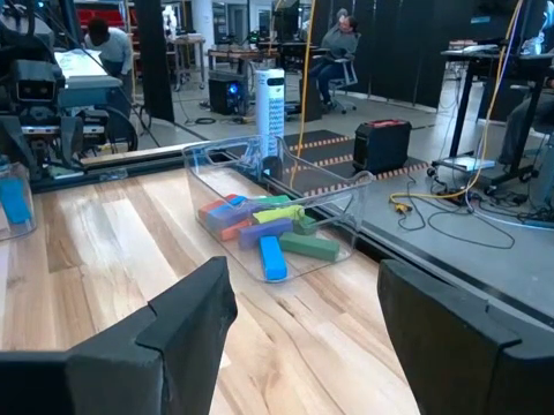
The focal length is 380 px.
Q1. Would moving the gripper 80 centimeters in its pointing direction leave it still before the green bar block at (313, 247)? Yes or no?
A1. no

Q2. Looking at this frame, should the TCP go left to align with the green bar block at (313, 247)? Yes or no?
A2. no

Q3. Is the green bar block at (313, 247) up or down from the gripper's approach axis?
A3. down

